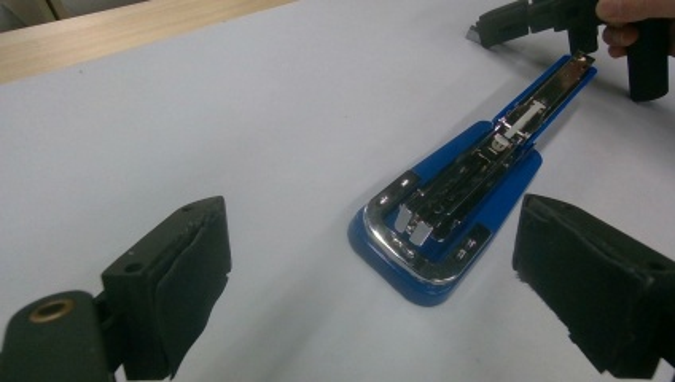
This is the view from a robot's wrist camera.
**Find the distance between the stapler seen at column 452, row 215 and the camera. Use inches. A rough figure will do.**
Roughly 6 inches from the viewpoint.

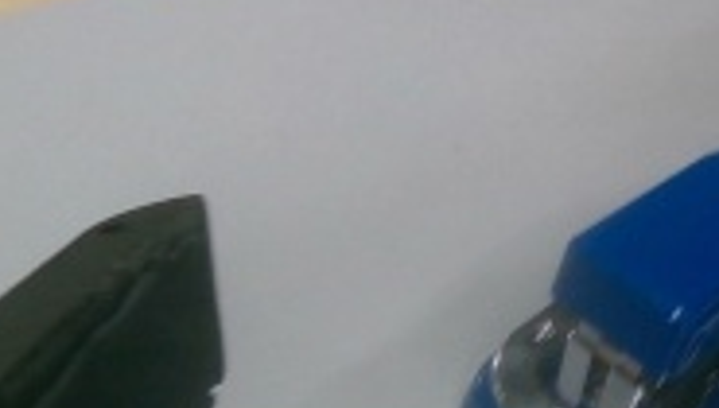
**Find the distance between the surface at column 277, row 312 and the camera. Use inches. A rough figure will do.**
Roughly 8 inches from the viewpoint.

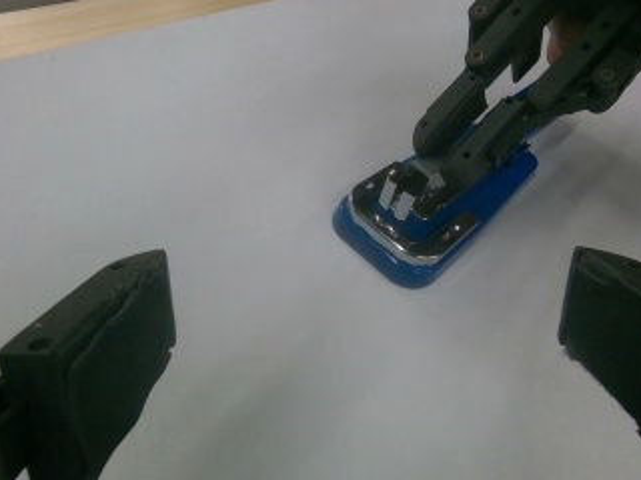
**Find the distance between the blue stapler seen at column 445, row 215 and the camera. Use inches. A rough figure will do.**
Roughly 8 inches from the viewpoint.

